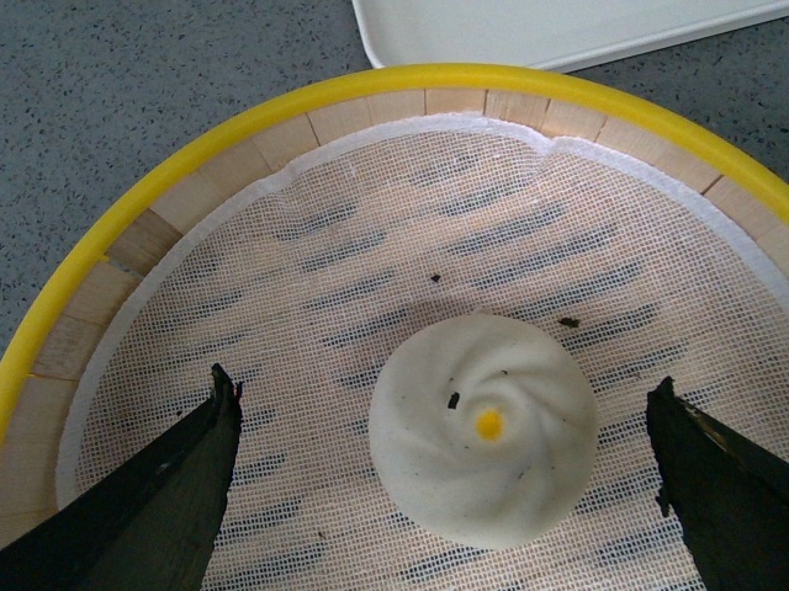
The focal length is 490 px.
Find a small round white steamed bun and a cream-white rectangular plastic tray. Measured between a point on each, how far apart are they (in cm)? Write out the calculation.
Small round white steamed bun: pixel (483, 413), depth ≈ 10.7 cm
Cream-white rectangular plastic tray: pixel (562, 36), depth ≈ 20.8 cm
Gap across the image ≈ 14.8 cm
Depth gap = 20.8 − 10.7 = 10.1 cm
Straight-line distance = √(gap across the image² + depth gap²) = √(14.8² + 10.1²) = 17.9 cm
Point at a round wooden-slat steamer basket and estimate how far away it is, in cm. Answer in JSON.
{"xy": [58, 335], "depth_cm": 12.9}
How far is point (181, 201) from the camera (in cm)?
14.0
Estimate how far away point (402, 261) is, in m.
0.158
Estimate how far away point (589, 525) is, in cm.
13.1
